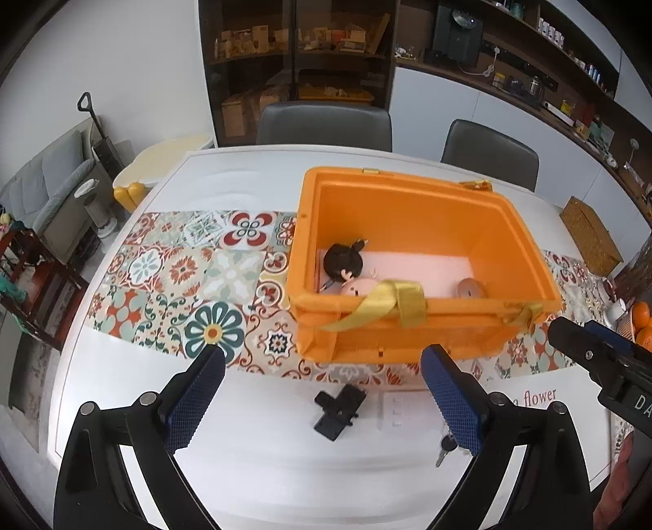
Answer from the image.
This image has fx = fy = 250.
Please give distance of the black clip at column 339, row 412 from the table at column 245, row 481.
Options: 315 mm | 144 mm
144 mm
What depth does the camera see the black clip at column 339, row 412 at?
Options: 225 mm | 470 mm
225 mm
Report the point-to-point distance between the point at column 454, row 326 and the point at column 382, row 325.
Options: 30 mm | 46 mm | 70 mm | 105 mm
70 mm
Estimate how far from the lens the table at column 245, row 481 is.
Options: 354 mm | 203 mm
203 mm
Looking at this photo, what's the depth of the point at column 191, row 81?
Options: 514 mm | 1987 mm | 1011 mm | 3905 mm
1011 mm
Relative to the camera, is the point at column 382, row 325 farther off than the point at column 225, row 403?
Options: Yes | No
No
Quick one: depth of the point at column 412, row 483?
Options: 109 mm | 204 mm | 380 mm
204 mm
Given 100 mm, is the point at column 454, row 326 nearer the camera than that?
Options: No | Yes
No
